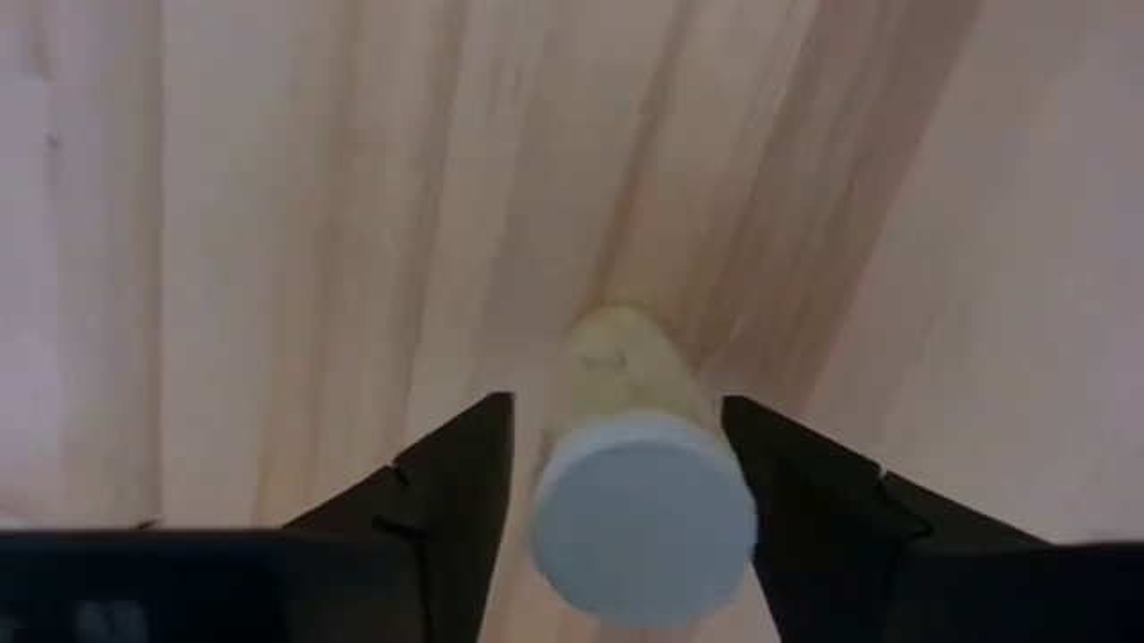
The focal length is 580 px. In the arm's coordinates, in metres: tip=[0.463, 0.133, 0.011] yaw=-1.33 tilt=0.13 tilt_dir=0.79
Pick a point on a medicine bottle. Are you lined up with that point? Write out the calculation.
Medicine bottle: at (633, 483)
Spot straight below the gripper: (629, 427)
Error right in the image ≈ -0.001 m
Error up in the image ≈ 0.016 m, after correcting for the viewing angle (in raw pixels, the point is below the landing spot)
Image right, in the arm's axes = (cos(yaw), sin(yaw)) = (cos(-1.33), sin(-1.33)) = (0.238, -0.971)
Image up, in the arm's axes = (-sin(yaw), cos(yaw)) = (0.971, 0.238)
Move = error right * image right + error up * image up = -0.001 * (0.238, -0.971) + 0.016 * (0.971, 0.238) = (0.015, 0.005) m
New position = tip + move = (0.463, 0.133) + (0.015, 0.005) = (0.478, 0.138) m
Length of the move = sqrt(0.015^2 + 0.005^2) = 0.016 m
Lined up (within 0.02 m)? 0.016 < 0.02, so yes
